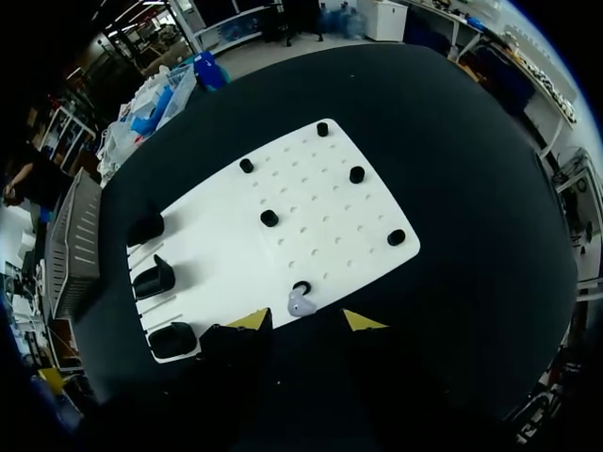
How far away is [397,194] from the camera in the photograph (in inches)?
6.37

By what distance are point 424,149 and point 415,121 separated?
0.043m

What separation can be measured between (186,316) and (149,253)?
90mm

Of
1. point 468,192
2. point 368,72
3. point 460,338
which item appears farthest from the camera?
point 368,72

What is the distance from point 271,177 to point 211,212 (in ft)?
0.220

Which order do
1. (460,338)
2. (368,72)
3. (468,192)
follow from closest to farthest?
1. (460,338)
2. (468,192)
3. (368,72)

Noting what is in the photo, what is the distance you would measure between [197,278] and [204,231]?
0.148 feet

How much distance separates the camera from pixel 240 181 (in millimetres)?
177

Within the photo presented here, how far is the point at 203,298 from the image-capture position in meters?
0.158

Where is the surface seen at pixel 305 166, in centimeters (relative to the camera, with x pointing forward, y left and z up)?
(17.1, 0.0, 6.3)

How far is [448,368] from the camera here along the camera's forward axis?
0.119m

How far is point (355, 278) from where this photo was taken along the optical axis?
14.6 centimetres

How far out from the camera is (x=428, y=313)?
135mm

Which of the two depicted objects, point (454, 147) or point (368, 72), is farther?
point (368, 72)

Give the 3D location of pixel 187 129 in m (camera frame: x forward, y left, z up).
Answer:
(0.227, 0.176, 0.160)

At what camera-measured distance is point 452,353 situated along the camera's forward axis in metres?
0.122

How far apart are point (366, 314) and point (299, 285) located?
0.059 m

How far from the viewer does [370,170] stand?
0.163m

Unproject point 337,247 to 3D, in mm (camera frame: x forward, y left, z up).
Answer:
(152, -25, -8)

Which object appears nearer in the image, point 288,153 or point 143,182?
point 288,153

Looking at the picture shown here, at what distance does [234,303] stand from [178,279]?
6.8 cm

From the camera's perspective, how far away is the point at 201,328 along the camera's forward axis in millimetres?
152

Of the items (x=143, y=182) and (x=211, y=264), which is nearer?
(x=211, y=264)
